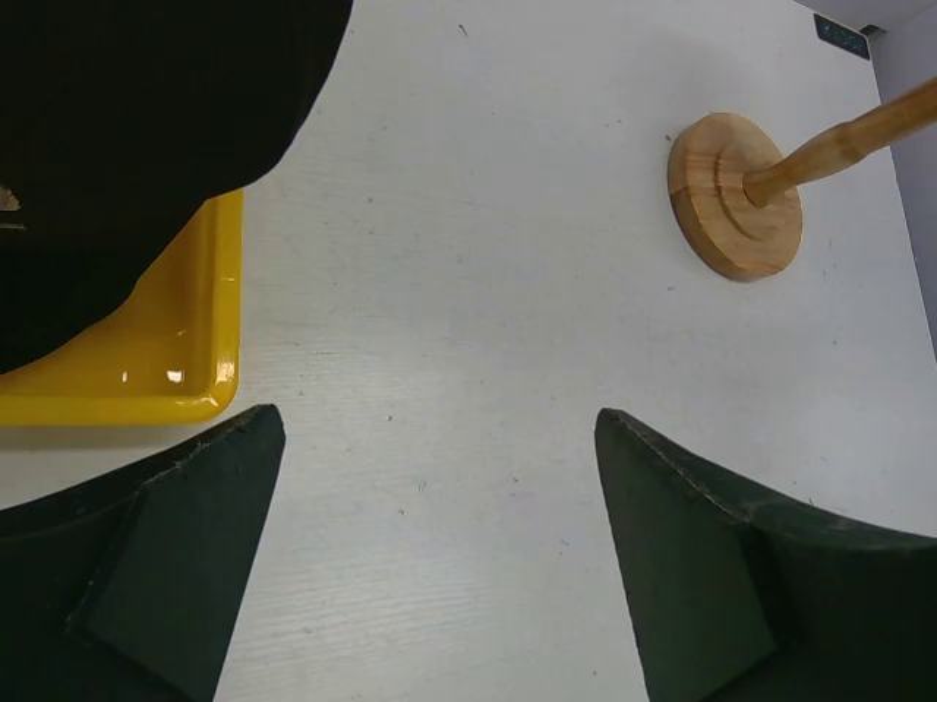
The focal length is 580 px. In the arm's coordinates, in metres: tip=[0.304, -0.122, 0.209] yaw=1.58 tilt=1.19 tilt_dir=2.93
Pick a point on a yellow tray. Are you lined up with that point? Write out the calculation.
Yellow tray: pixel (154, 364)
Going straight down, the gripper lands at: (282, 464)
Offset right in the picture ≈ -0.069 m
Offset up in the picture ≈ 0.047 m
Picture right, in the arm's axes = (cos(yaw), sin(yaw)) = (cos(1.58), sin(1.58)) = (-0.009, 1.000)
Picture up, in the arm's axes = (-sin(yaw), cos(yaw)) = (-1.000, -0.009)
Move = offset right × picture right + offset up × picture up = -0.069 × (-0.009, 1.000) + 0.047 × (-1.000, -0.009) = (-0.046, -0.069) m
Target = tip + move = (0.304, -0.122) + (-0.046, -0.069) = (0.258, -0.191) m
Length of the move = √((-0.046)² + (-0.069)²) = 0.083 m
Lined up (within 0.02 m)? 0.083 ≥ 0.02, so no
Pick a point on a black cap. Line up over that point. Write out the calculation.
Black cap: pixel (144, 108)
Going straight down, the gripper lands at: (282, 464)
Offset right in the picture ≈ -0.076 m
Offset up in the picture ≈ 0.071 m
Picture right, in the arm's axes = (cos(yaw), sin(yaw)) = (cos(1.58), sin(1.58)) = (-0.009, 1.000)
Picture up, in the arm's axes = (-sin(yaw), cos(yaw)) = (-1.000, -0.009)
Move = offset right × picture right + offset up × picture up = -0.076 × (-0.009, 1.000) + 0.071 × (-1.000, -0.009) = (-0.070, -0.077) m
Target = tip + move = (0.304, -0.122) + (-0.070, -0.077) = (0.234, -0.199) m
Length of the move = √((-0.070)² + (-0.077)²) = 0.104 m
Lined up before moving (within 0.02 m)? 0.104 ≥ 0.02, so no
